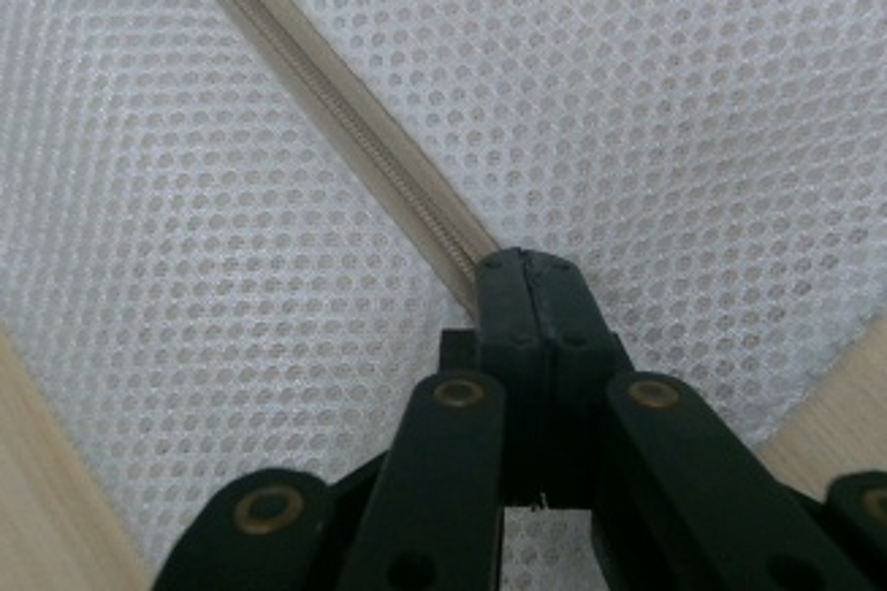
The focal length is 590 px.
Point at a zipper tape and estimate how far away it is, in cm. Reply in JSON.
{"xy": [332, 104], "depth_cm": 12.0}
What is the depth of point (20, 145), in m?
0.126
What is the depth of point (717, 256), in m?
0.093
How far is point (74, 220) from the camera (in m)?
0.122
